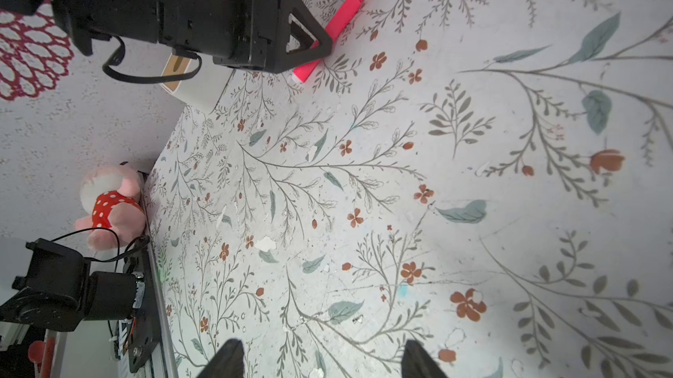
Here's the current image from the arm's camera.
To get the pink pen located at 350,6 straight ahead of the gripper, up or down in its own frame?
up
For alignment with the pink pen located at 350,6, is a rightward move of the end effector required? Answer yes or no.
yes
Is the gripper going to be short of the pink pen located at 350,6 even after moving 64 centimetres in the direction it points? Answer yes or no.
no
